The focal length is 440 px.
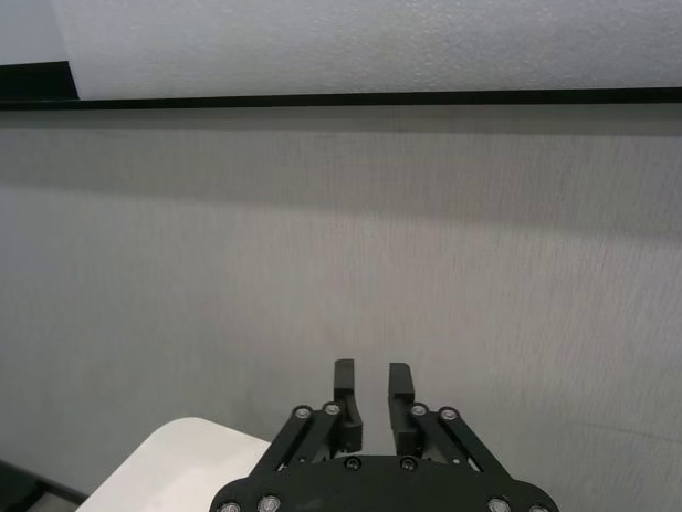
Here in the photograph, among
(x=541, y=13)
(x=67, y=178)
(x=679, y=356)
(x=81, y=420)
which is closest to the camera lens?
(x=541, y=13)

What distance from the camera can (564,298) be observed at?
0.433 meters

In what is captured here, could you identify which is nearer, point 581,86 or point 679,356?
point 581,86

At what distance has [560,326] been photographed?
1.465 ft

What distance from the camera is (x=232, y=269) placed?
0.616 meters

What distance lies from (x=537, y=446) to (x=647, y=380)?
0.152m

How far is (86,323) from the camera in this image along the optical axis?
844 mm

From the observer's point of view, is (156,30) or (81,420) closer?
(156,30)

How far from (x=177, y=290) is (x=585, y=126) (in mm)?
588

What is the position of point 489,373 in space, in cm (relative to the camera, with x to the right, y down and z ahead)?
(17.2, 13.6, 50.5)

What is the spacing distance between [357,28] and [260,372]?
0.502 metres

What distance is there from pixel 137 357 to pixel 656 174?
0.830 meters

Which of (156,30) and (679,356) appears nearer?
(679,356)

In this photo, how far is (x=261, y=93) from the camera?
0.462m

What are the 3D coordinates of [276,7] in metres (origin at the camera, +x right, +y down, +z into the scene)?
(-0.062, -0.239, 0.418)

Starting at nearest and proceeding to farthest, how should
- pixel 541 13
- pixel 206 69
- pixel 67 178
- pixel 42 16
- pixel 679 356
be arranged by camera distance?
pixel 541 13
pixel 679 356
pixel 206 69
pixel 42 16
pixel 67 178

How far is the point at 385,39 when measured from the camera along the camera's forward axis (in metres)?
0.388

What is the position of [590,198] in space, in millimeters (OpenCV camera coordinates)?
(224, -52, 388)

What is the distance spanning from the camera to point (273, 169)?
1.706 feet

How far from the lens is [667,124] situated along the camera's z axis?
0.343 metres

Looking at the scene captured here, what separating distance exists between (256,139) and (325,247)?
0.493 feet

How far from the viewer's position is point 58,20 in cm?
54.4

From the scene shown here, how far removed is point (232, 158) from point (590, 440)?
1.745ft
